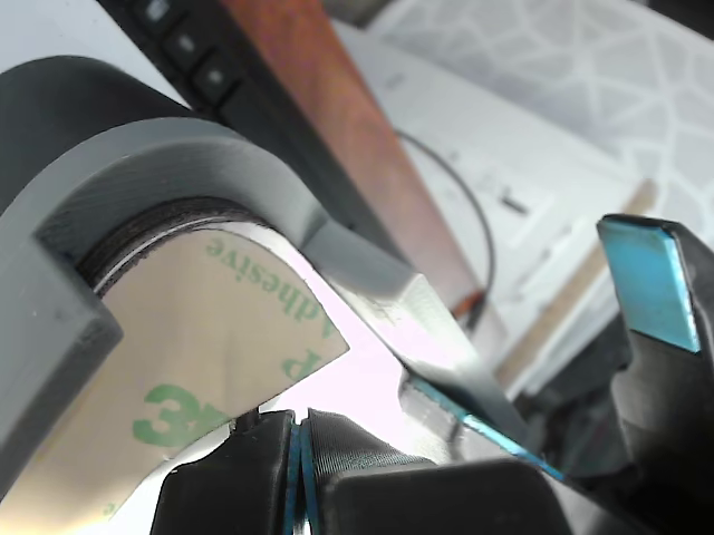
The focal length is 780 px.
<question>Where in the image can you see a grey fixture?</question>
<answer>(134, 177)</answer>
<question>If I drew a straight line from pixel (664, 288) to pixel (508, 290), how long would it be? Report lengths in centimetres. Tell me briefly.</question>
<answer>The straight-line distance between pixel (664, 288) and pixel (508, 290) is 158.4 centimeters.</answer>
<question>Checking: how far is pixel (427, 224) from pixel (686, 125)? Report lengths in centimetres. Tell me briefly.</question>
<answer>The actual distance between pixel (427, 224) and pixel (686, 125) is close to 158.7 centimeters.</answer>
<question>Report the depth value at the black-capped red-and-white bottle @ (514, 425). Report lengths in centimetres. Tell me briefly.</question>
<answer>I can't see the black-capped red-and-white bottle here.</answer>
